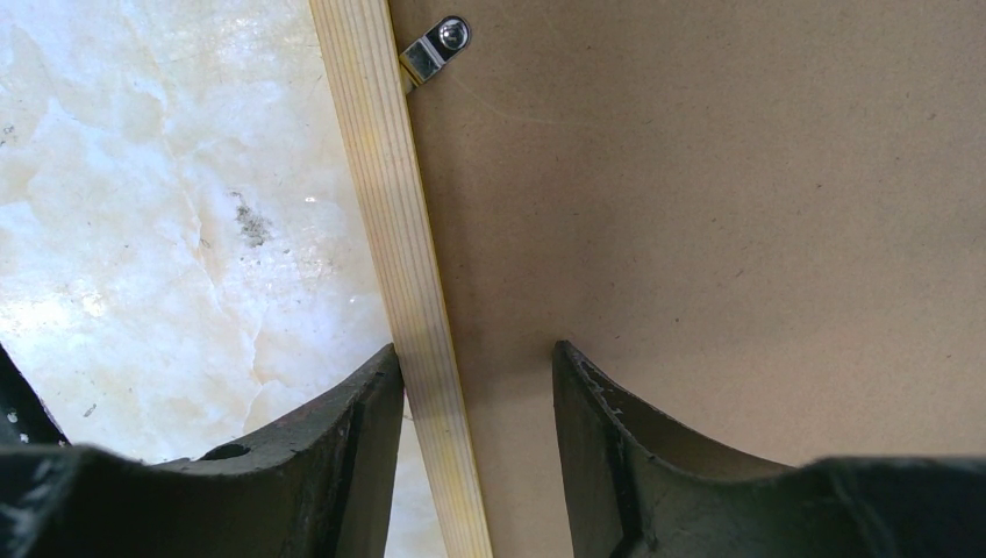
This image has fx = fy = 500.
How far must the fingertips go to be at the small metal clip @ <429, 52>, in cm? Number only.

8.1

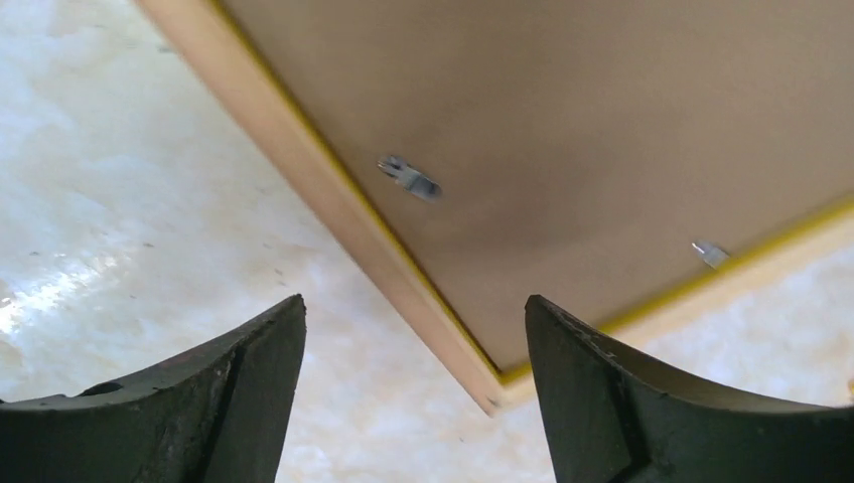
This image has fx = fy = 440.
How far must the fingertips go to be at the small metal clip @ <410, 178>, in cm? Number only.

4.6

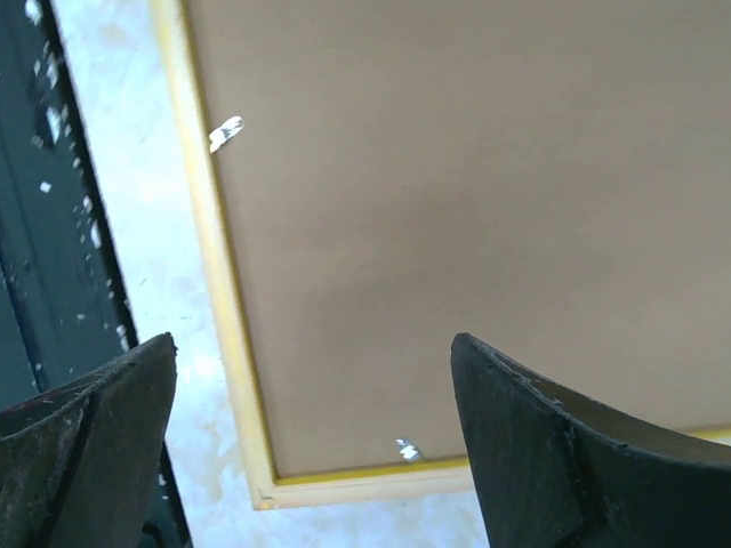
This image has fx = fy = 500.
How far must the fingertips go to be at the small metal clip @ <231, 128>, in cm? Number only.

16.5

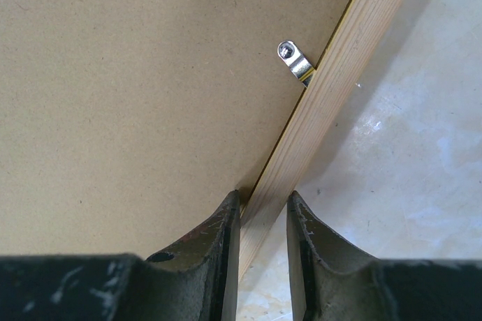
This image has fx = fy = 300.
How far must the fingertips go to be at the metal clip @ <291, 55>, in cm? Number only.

6.8

